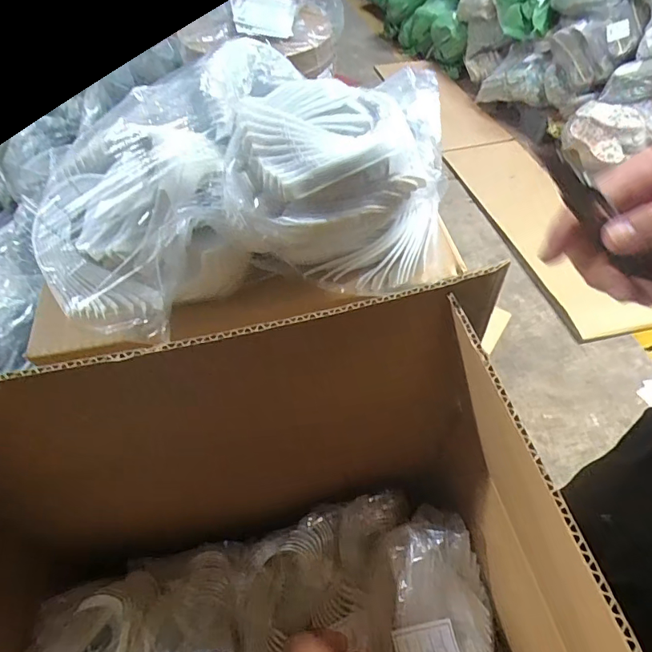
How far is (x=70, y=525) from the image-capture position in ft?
1.402

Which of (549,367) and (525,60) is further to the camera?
(525,60)

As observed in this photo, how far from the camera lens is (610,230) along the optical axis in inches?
10.10

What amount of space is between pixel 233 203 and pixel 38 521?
0.353 m

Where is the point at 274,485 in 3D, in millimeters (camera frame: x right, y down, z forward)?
(-55, 169, 477)

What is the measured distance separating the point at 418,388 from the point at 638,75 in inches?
79.46

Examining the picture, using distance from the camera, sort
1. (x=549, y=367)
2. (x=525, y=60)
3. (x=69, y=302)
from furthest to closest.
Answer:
(x=525, y=60) > (x=549, y=367) > (x=69, y=302)

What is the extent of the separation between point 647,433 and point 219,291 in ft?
1.457

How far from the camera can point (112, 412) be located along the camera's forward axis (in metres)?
0.390

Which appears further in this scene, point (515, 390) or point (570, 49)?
point (570, 49)

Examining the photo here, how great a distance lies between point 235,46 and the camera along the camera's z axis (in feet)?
1.099

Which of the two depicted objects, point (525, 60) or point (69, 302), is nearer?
point (69, 302)

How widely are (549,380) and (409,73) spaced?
1170mm

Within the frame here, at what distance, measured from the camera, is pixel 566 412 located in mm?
1269

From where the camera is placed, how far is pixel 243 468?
0.460 m

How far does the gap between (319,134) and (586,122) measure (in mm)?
2069

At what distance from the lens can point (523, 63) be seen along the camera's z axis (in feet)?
7.406

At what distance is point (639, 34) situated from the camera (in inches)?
69.85

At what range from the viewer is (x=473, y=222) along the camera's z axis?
5.952ft

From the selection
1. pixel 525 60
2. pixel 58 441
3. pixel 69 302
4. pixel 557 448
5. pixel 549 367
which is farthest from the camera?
pixel 525 60

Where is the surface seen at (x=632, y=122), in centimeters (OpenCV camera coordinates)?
(118.6, -78.9, 174.5)

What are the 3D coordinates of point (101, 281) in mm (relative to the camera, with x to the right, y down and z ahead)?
(-148, -29, 298)

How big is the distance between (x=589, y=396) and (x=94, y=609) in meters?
1.312
